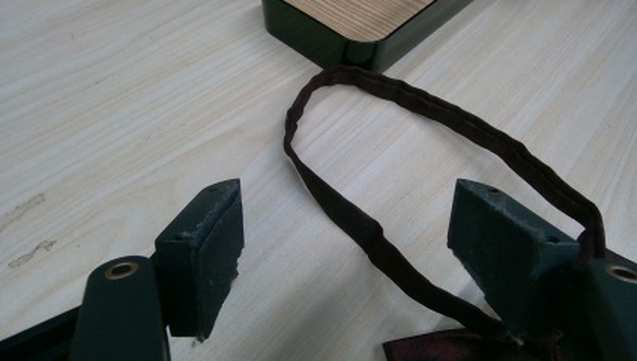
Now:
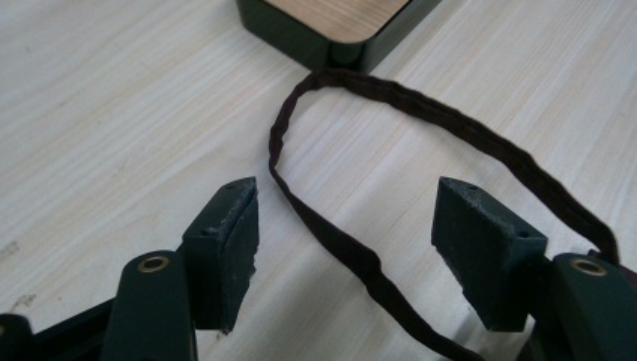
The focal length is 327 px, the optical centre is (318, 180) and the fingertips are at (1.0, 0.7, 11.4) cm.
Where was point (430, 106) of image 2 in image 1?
[433, 103]
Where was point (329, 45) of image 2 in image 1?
[345, 44]
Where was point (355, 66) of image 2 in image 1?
[367, 66]
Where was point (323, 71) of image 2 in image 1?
[338, 67]
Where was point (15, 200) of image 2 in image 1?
[47, 159]
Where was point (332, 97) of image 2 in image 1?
[344, 93]
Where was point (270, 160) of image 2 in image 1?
[285, 139]
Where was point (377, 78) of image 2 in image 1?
[387, 77]
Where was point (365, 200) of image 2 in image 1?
[370, 181]
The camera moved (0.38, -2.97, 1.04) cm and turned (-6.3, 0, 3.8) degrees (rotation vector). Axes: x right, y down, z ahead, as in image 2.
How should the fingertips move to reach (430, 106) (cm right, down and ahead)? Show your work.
In image 1: (433, 103)
Lens distortion: small
With the camera's turn undone = (433, 103) rotated by (6.3, 0, -3.8) degrees = (430, 56)
Parallax in y = 56 - 106 = -50 px
Pixels from centre = 56 - 180 = -124 px
Depth = (focal length * move down - pixels from centre * move ahead) / parallax = (327 * (-2.97) - (-124) * 1.04) / (-50) = (-971.19 - (-128.96)) / (-50) = -842.23 / (-50) = 16.8 cm
Right of the camera = (x - centre x) * depth / focal length = (430 - 318) * 16.8 / 327 = 5.8 cm
Down from the camera = (y - centre y) * depth / focal length = (106 - 180) * 16.8 / 327 = -3.8 cm
From the fingertips = (right, down, depth) - fingertips = (5.8, -3.8, 16.8) - (1.0, 0.7, 11.4) = (4.8, -4.5, 5.4) cm
Between the fingers? no
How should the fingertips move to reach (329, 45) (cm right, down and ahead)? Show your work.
In image 1: (345, 44)
Lens distortion: small
With the camera's turn undone = (345, 44) rotated by (6.3, 0, -3.8) degrees = (336, -2)
Parallax in y = -2 - 45 = -47 px
Pixels from centre = -2 - 180 = -182 px
Depth = (focal length * move down - pixels from centre * move ahead) / parallax = (327 * (-2.97) - (-182) * 1.04) / (-47) = (-971.19 - (-189.28)) / (-47) = -781.91 / (-47) = 16.6 cm
Right of the camera = (x - centre x) * depth / focal length = (329 - 318) * 16.6 / 327 = 0.6 cm
Down from the camera = (y - centre y) * depth / focal length = (45 - 180) * 16.6 / 327 = -6.9 cm
From the fingertips = (right, down, depth) - fingertips = (0.6, -6.9, 16.6) - (1.0, 0.7, 11.4) = (-0.4, -7.6, 5.2) cm
Between the fingers? no
